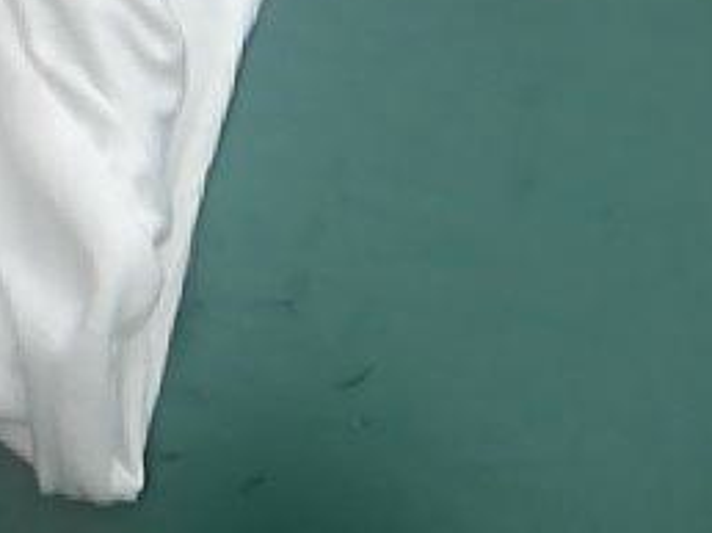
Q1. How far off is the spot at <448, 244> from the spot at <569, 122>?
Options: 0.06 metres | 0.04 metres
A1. 0.04 metres

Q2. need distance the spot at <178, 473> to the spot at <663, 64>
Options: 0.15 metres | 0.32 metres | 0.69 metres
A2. 0.15 metres

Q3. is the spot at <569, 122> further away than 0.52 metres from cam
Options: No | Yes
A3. No

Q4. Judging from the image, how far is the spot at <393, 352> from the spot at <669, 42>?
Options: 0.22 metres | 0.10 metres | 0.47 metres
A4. 0.10 metres

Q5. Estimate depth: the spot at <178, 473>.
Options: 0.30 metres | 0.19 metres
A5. 0.30 metres

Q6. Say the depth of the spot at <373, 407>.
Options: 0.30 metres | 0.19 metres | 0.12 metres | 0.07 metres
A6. 0.30 metres

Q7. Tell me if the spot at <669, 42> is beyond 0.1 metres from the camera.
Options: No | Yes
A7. Yes

